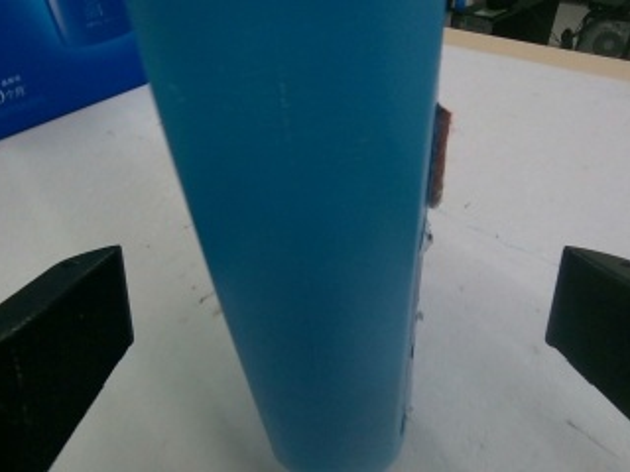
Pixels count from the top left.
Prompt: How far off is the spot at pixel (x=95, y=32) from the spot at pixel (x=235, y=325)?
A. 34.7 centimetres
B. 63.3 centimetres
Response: A

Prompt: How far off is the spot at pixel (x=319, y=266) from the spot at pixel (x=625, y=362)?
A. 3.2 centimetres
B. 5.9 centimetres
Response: B

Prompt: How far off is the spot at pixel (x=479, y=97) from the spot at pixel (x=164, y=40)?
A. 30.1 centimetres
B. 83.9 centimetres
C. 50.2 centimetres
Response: A

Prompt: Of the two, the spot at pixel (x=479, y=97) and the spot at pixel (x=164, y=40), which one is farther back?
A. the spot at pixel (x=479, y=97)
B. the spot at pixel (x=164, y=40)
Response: A

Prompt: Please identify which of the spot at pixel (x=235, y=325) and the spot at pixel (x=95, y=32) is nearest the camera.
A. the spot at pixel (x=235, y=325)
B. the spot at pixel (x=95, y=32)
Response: A

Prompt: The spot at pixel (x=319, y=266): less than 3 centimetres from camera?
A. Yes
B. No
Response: B

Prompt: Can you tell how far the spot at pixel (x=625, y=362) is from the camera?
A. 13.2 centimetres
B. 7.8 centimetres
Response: B

